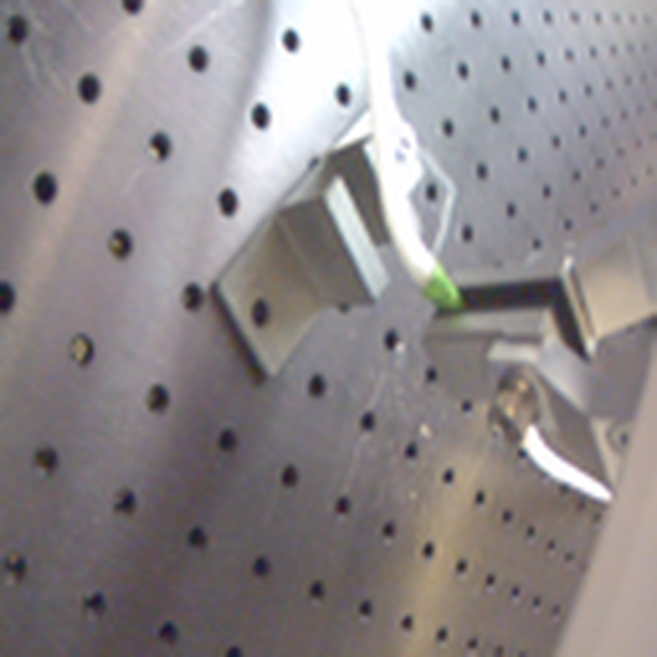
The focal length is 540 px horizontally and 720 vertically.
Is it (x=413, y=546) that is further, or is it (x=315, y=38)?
(x=413, y=546)

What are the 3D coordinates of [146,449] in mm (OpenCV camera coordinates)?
(-55, 26, 151)

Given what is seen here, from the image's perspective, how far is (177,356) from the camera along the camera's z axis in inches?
6.18

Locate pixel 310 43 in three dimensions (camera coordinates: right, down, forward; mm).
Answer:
(-8, -77, 182)

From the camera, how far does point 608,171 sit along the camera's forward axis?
317 millimetres

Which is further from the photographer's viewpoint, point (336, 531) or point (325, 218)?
point (336, 531)

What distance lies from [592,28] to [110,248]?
12.42 inches

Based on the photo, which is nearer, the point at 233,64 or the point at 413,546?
the point at 233,64

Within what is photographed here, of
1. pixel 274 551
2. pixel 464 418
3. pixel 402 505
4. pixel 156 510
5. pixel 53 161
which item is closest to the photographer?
pixel 53 161

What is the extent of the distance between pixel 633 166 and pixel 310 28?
0.919ft

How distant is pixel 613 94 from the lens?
32.6 centimetres

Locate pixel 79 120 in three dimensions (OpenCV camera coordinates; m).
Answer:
(-0.072, -0.045, 0.137)

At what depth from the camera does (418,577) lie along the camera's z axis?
0.718 feet

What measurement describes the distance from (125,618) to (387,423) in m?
0.110

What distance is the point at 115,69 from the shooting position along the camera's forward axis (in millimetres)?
142

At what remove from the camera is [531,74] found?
263 mm

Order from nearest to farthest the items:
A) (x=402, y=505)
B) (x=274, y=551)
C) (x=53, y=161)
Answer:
1. (x=53, y=161)
2. (x=274, y=551)
3. (x=402, y=505)

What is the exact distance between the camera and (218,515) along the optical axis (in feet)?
0.543

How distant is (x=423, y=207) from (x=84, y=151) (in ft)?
0.433

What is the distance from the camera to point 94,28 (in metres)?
0.137

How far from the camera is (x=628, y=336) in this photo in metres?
0.336

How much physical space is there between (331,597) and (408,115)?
0.475 ft

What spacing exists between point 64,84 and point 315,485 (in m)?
0.128
